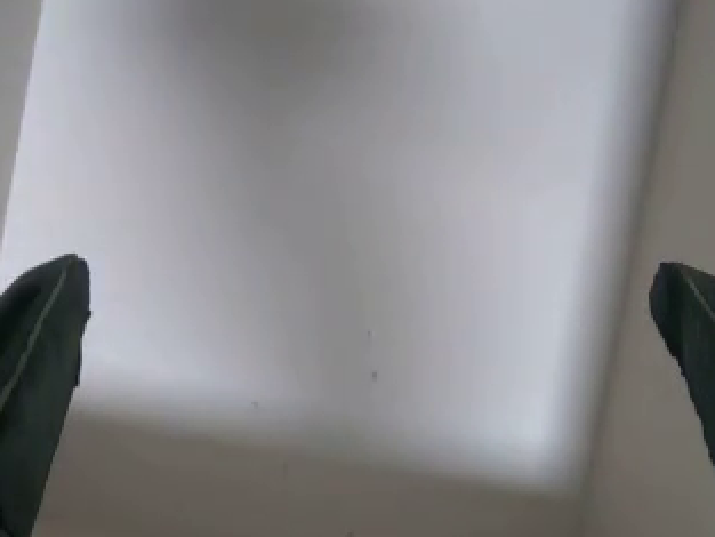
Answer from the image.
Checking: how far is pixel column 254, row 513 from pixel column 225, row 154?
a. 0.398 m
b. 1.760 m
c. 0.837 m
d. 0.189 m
d
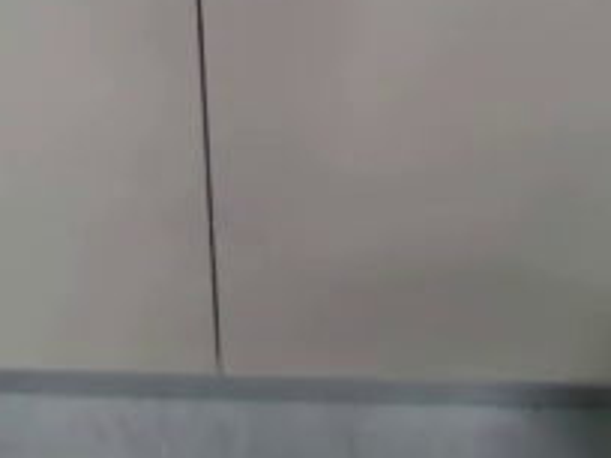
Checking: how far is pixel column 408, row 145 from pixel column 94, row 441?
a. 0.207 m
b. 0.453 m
b
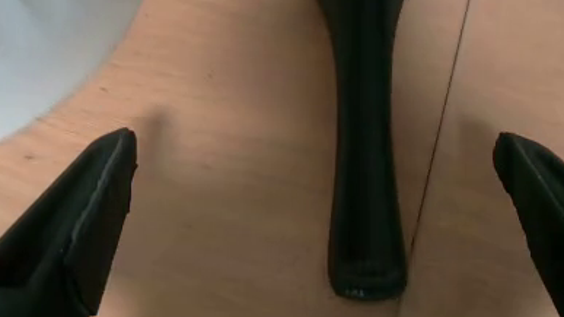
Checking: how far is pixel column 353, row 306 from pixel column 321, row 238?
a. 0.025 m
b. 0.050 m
a
